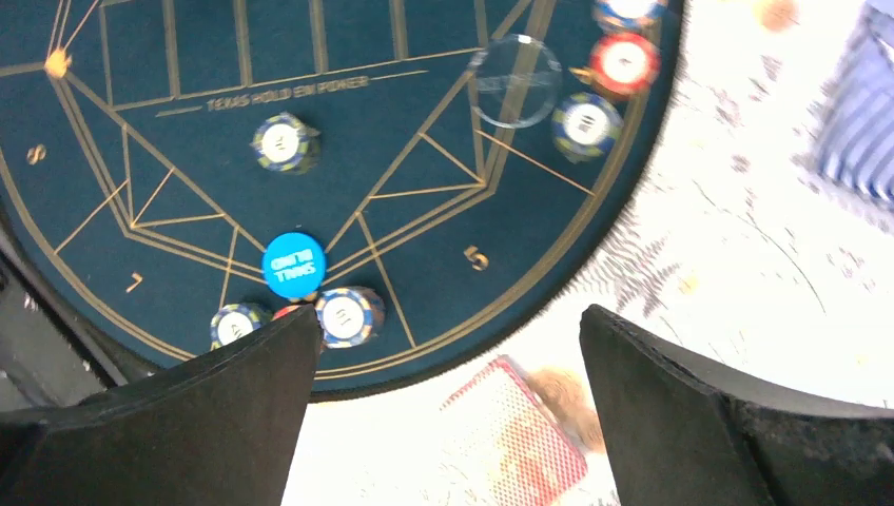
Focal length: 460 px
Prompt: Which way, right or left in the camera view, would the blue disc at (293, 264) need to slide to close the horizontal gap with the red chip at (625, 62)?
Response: right

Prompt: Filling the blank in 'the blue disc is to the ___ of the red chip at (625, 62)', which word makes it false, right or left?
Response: right

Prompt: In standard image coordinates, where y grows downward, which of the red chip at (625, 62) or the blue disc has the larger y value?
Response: the blue disc

